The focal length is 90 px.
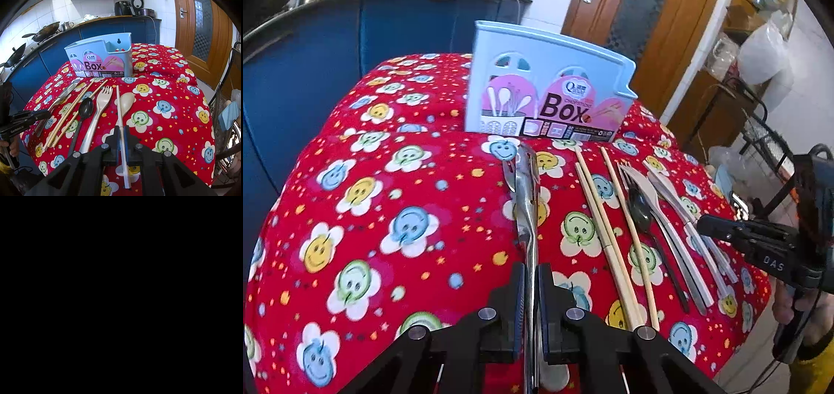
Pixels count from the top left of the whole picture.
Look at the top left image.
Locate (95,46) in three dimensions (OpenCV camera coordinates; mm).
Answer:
(-58, -132, 174)

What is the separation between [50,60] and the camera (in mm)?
525

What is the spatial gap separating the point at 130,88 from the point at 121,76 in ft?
0.191

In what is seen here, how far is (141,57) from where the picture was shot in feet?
0.936

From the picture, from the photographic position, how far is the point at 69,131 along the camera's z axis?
146mm

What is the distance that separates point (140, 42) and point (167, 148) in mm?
1267

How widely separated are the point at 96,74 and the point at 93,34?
68.4 cm

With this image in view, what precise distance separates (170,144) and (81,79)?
0.276 m

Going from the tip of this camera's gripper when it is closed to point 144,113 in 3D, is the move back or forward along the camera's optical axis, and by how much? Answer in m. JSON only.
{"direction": "forward", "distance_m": 0.022}

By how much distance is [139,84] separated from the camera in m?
0.198

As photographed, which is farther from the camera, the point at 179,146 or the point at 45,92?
the point at 45,92

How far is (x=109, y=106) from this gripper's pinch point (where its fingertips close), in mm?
60

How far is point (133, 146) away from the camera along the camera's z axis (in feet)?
0.244

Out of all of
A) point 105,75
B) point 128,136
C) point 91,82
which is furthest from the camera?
point 105,75

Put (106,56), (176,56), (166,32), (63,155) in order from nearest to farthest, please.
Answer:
(63,155), (106,56), (176,56), (166,32)

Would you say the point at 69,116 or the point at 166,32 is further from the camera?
the point at 166,32

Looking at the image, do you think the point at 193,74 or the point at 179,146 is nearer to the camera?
the point at 179,146

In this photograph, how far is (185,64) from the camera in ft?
0.810

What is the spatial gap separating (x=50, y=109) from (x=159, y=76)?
0.291 meters

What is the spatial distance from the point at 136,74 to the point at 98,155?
251 millimetres

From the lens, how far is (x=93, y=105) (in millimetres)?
179

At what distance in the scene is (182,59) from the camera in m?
0.276

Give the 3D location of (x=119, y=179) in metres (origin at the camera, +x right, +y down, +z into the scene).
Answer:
(-0.001, 0.097, 0.091)

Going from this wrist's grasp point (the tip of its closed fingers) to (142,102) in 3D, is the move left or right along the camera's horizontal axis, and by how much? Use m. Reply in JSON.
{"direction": "right", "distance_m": 0.037}

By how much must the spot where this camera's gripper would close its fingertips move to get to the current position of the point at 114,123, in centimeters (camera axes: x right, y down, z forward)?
(-1.1, -0.6, 1.8)

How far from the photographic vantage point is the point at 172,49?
346 mm

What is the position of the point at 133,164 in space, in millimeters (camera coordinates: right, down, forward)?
(10, 47, 61)
